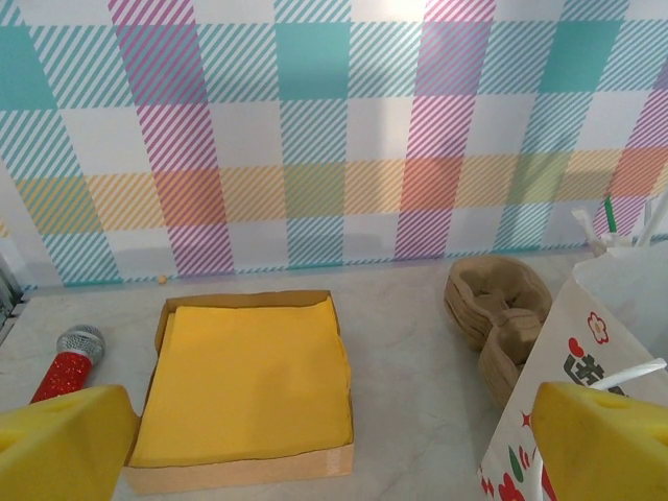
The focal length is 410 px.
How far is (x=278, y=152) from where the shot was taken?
556 millimetres

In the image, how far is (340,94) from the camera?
0.521 meters

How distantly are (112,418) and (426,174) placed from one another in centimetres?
57.6

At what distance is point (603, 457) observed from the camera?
70 mm

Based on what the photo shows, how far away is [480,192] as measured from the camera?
639mm

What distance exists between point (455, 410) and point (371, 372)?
0.339ft

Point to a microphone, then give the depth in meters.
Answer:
(65, 365), 0.444 meters

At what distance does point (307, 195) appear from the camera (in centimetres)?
60.1

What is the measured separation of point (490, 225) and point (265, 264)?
1.232 feet

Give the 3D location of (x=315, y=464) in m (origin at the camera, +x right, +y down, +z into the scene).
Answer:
(-0.011, 0.195, 0.373)

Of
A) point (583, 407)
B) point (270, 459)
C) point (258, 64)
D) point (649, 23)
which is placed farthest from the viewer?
point (649, 23)

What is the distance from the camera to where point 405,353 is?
0.517 meters

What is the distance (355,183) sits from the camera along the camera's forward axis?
23.62 inches

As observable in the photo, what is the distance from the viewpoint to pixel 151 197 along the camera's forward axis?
56.8 cm

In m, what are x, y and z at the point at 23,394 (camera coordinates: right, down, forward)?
(-0.347, 0.162, 0.462)

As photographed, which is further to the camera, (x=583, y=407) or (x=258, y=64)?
(x=258, y=64)

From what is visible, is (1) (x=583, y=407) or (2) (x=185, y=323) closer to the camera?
(1) (x=583, y=407)

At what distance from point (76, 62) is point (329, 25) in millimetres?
291
